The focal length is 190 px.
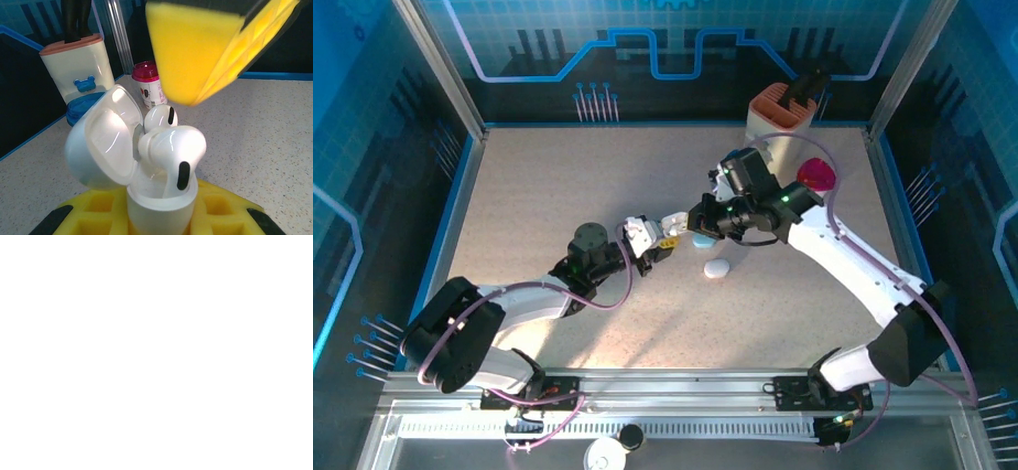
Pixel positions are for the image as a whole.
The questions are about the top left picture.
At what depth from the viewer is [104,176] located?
2.05 inches

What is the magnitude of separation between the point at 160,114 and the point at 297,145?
353 millimetres

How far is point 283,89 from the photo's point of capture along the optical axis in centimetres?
48.5

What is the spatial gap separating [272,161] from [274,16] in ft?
1.007

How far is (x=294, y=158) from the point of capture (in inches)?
12.05

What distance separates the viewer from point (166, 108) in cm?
7.8

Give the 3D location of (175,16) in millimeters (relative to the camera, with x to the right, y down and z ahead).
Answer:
(6, -32, 61)

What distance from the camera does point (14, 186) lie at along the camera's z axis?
36.3cm

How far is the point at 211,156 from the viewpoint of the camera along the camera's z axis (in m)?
0.343

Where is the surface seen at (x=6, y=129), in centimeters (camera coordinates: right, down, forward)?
(-38.1, 3.2, 47.8)

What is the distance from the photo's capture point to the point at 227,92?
0.523 m

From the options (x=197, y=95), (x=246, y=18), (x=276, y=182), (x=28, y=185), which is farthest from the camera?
(x=28, y=185)

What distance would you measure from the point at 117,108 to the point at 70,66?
371 millimetres

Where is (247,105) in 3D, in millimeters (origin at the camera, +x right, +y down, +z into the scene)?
(219, -28, 453)

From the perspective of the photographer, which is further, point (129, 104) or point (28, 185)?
point (28, 185)

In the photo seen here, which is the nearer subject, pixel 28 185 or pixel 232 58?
pixel 232 58

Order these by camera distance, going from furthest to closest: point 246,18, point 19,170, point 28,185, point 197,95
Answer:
point 19,170 → point 28,185 → point 197,95 → point 246,18

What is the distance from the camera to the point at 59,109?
1.977 ft

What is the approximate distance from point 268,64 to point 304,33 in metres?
0.111

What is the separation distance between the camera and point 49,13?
0.536m

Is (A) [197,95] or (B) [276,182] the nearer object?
(A) [197,95]

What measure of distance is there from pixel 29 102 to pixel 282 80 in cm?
70.2

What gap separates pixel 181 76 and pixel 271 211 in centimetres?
26.2
